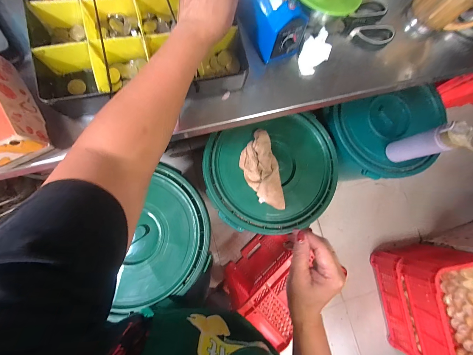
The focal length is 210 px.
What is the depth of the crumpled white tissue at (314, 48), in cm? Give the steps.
Opposite edges: (328, 35), (298, 66)
Actual span ≈ 8.1 cm
Span in the image = √((328 − 298)² + (66 − 35)²) = 43 px
Distance = focal length × actual span ÷ span in the image = 210 × 8.1 ÷ 43 = 39.6 cm
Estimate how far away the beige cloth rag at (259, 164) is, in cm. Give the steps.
Opposite edges: (255, 130), (281, 210)
Actual span ≈ 26.2 cm
Span in the image = √((281 − 255)² + (210 − 130)²) = 84 px
Distance = focal length × actual span ÷ span in the image = 210 × 26.2 ÷ 84 = 65.5 cm
